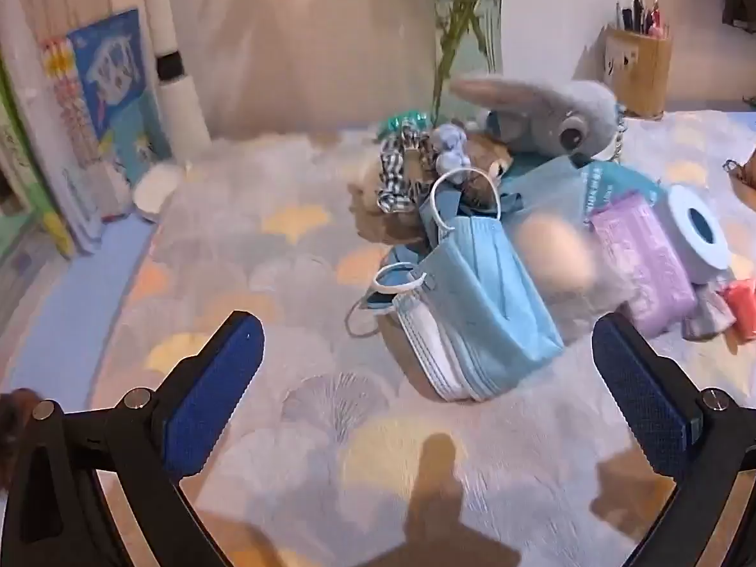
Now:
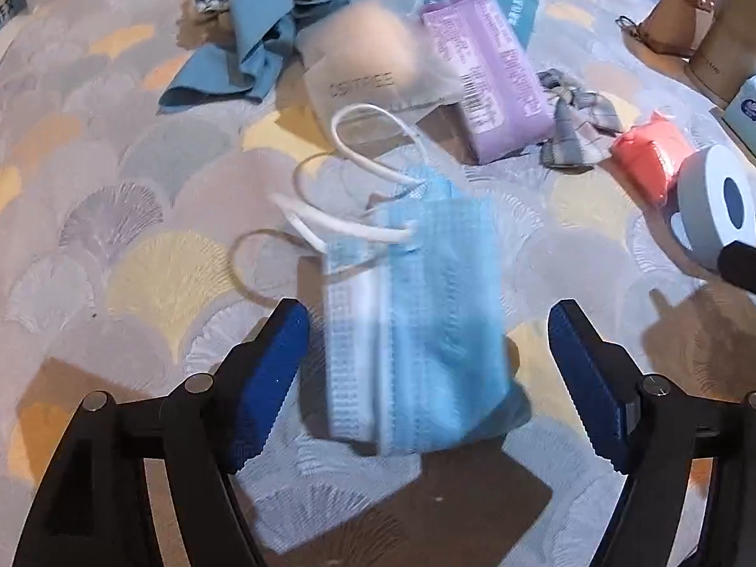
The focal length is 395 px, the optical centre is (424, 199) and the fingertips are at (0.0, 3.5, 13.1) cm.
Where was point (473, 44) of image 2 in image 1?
[633, 244]
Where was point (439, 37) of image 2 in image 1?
[607, 241]
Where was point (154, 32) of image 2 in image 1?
[329, 217]
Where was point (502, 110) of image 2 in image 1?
[657, 298]
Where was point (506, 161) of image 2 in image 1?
[658, 338]
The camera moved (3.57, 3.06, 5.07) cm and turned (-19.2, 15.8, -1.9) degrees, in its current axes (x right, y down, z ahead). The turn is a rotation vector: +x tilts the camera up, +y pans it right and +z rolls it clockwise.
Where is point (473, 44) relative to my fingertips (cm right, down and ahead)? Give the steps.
In image 1: (633, 244)
Lens distortion: too large to triangulate
Estimated depth ~ 17.1 cm
Right of the camera ~ 2.3 cm
Down from the camera ~ -7.1 cm
Offset = (right, down, depth) - fingertips = (2.3, -7.1, 17.1) - (0.0, 3.5, 13.1) = (2.3, -10.6, 4.0) cm
Between the fingers? no
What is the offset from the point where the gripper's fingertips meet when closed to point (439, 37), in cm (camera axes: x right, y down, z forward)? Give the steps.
In image 1: (607, 241)
Lens distortion: too large to triangulate
Estimated depth ~ 17.3 cm
Right of the camera ~ 0.7 cm
Down from the camera ~ -7.5 cm
Offset = (right, down, depth) - fingertips = (0.7, -7.5, 17.3) - (0.0, 3.5, 13.1) = (0.7, -11.0, 4.2) cm
Between the fingers? no
